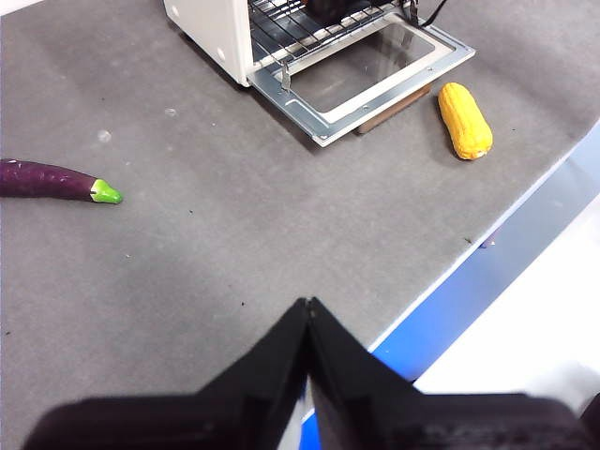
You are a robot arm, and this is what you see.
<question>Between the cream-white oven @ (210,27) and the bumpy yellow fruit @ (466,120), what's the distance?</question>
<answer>35.5 cm</answer>
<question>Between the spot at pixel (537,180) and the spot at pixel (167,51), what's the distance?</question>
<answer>56.6 cm</answer>
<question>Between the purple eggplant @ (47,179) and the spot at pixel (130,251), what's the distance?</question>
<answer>12.7 cm</answer>
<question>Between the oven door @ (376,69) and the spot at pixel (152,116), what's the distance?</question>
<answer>33.7 cm</answer>
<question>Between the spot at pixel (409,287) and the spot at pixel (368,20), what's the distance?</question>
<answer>43.4 cm</answer>
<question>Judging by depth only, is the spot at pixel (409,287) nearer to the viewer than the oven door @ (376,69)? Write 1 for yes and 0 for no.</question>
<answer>1</answer>
